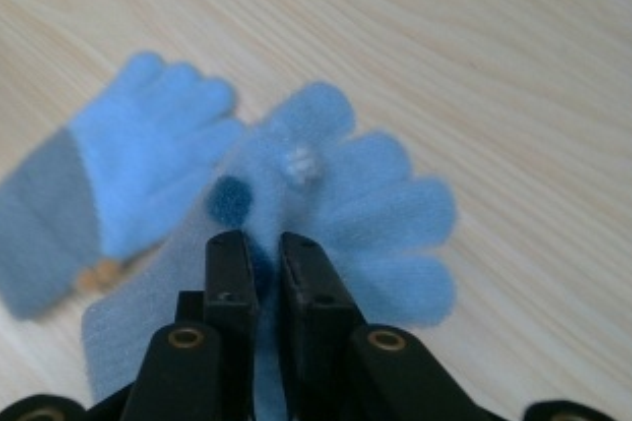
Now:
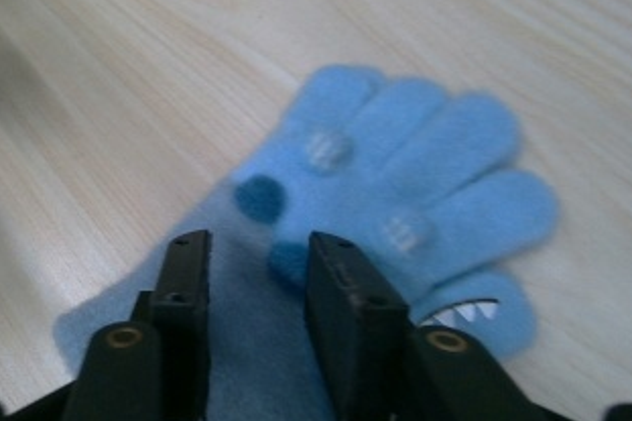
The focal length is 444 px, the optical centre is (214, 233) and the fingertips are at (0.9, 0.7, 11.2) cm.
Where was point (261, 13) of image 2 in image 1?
[85, 13]
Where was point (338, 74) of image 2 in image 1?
[144, 59]
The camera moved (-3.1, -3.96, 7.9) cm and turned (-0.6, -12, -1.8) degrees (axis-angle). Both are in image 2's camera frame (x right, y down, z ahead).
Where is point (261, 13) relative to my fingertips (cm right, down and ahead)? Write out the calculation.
Match in image 1: (85, 13)
Lens distortion: small
Corrected for the turn = (85, 13) rotated by (0.6, 12, 1.8) degrees = (188, 13)
Parallax in x = 188 - 261 = -73 px
Pixels from centre = 188 - 214 = -26 px
Depth = (focal length * move right - pixels from centre * move ahead) / parallax = (444 * (-3.1) - (-26) * 7.9) / (-73) = (-1376.4 - (-205.4)) / (-73) = -1171 / (-73) = 16.0 cm
Right of the camera = (x - centre x) * depth / focal length = (261 - 214) * 16.0 / 444 = 1.7 cm
Down from the camera = (y - centre y) * depth / focal length = (13 - 233) * 16.0 / 444 = -7.9 cm
From the fingertips = (right, down, depth) - fingertips = (1.7, -7.9, 16.0) - (0.9, 0.7, 11.2) = (0.8, -8.6, 4.8) cm
Between the fingers? no
